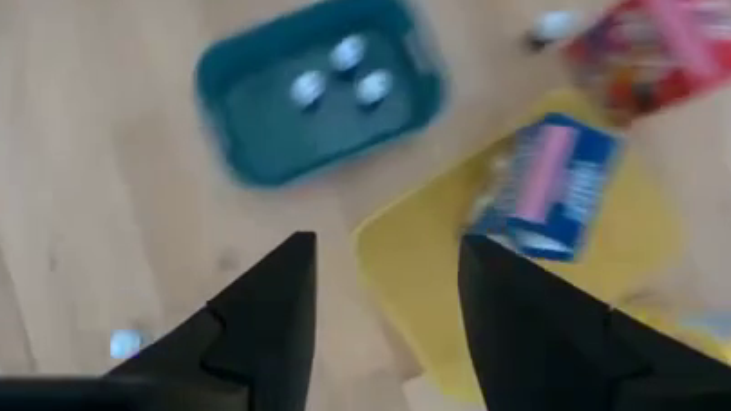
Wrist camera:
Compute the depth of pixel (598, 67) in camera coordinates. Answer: That's 40.9 centimetres.
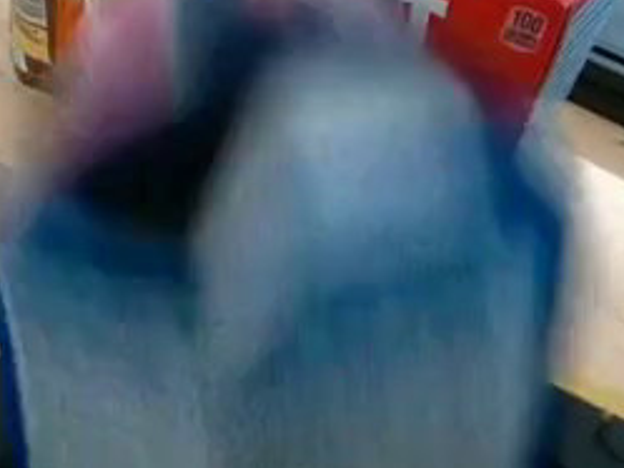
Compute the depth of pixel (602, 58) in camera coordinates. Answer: That's 34.1 centimetres.
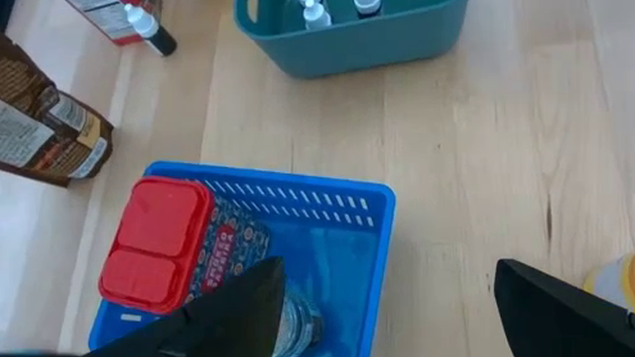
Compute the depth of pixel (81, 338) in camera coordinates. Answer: That's 29.8 centimetres.
